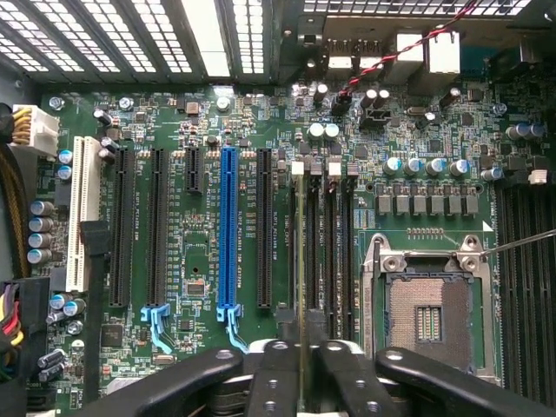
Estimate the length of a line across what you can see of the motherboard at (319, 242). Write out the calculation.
Real size ≈ 27.2 cm
Endpoints: (29, 254), (496, 235)
Size in pixels = √((496 - 29)² + (254 - 235)²) = 467 px
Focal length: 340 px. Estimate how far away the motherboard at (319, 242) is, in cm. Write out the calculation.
Depth = focal length · real size / size in pixels = 340 · 27.2 / 467 = 19.8 cm
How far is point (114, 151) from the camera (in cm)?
19.9
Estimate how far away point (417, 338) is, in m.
0.195
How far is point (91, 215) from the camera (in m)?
0.192
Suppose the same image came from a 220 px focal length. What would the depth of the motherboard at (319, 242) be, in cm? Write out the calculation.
Depth = focal length · real size / size in pixels = 220 · 27.2 / 467 = 12.8 cm
